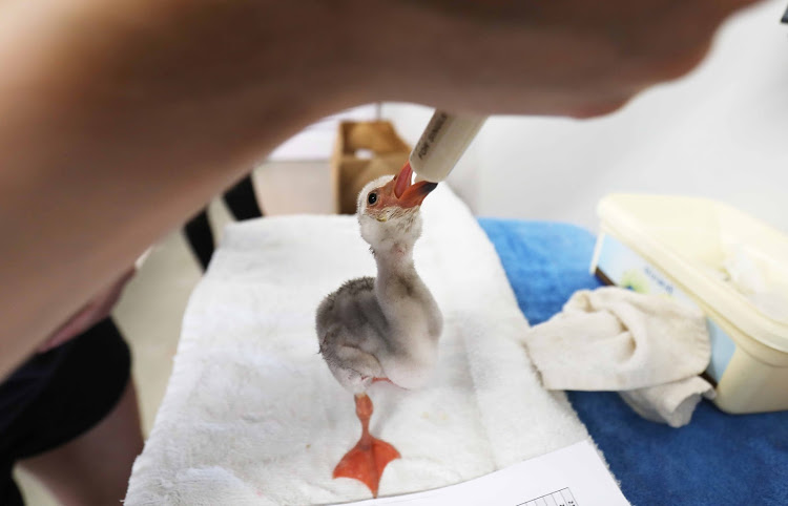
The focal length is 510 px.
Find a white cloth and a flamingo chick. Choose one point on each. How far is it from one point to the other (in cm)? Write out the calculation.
White cloth: pixel (627, 352), depth ~ 39.4 cm
Flamingo chick: pixel (382, 315), depth ~ 30.5 cm
Difference in the image plane ~ 19.1 cm
Depth difference = 39.4 - 30.5 = 8.9 cm
Total distance = sqrt(difference in the image plane**2 + depth difference**2) = sqrt(19.1**2 + 8.9**2) = 21.1 cm
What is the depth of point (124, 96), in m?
0.123
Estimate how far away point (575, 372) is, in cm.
38.9
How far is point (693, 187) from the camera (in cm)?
54.0
